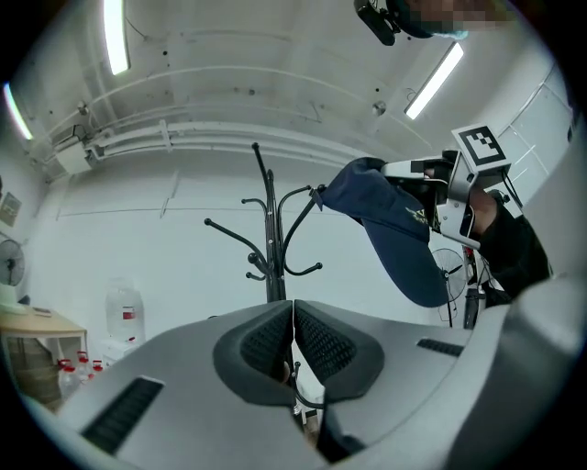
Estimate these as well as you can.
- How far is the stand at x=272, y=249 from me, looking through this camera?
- The stand at x=272, y=249 has a depth from the camera of 38 cm.
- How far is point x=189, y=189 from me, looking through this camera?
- Point x=189, y=189 has a depth from the camera of 141 cm.
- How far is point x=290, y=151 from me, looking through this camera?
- Point x=290, y=151 has a depth from the camera of 156 cm.
